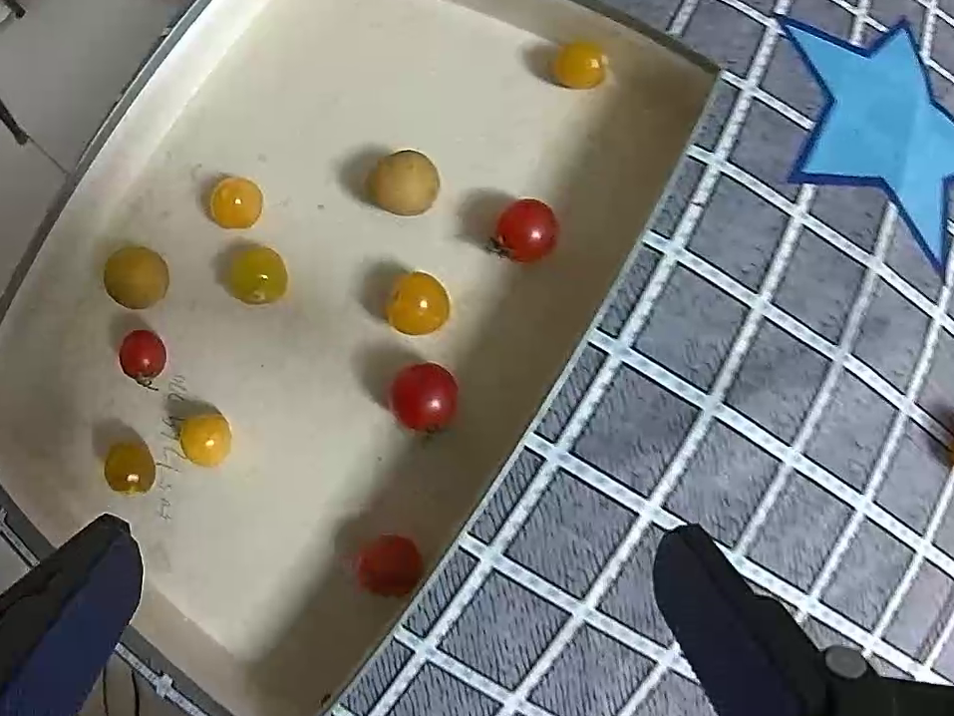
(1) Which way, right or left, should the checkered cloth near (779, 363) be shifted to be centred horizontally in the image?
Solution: Left.
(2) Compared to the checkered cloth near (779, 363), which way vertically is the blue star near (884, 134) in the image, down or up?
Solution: Up.
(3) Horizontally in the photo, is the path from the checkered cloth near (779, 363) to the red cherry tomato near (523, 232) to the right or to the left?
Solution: Left.
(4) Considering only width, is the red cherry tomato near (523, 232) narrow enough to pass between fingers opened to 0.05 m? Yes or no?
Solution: Yes.
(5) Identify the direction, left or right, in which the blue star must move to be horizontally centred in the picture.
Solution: Left.
